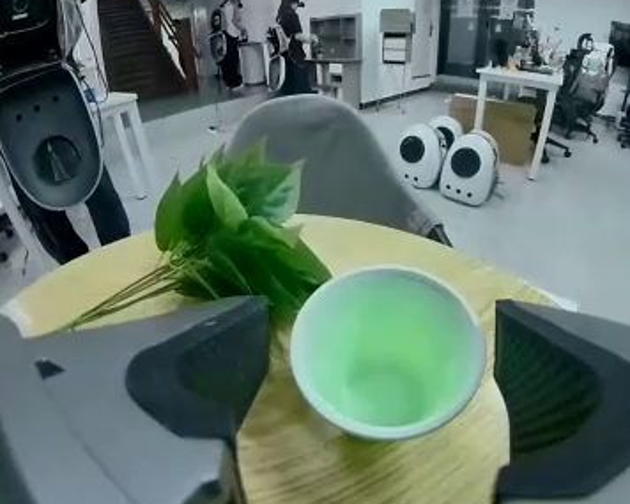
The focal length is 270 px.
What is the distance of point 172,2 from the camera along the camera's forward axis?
14.685 feet

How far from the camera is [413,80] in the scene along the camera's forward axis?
389.2 centimetres

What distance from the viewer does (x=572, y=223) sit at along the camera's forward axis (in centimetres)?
117.9

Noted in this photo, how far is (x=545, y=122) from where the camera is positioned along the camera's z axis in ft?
3.96

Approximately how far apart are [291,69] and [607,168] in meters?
3.92

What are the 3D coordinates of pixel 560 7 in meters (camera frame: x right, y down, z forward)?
(3.833, -3.691, 1.882)

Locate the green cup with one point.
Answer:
[386,354]

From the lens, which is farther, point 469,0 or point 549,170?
point 469,0

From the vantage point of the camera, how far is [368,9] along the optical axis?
2.52 m

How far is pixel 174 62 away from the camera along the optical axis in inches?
167.97

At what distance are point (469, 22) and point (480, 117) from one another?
12.881ft

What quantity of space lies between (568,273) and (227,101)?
3824 millimetres

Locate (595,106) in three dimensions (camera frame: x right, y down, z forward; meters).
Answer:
(3.279, -1.490, 1.726)

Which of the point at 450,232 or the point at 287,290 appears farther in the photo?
the point at 450,232

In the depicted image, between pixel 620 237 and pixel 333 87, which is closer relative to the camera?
pixel 620 237

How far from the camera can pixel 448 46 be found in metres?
3.73

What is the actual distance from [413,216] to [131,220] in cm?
190.8

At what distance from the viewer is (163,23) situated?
4203mm
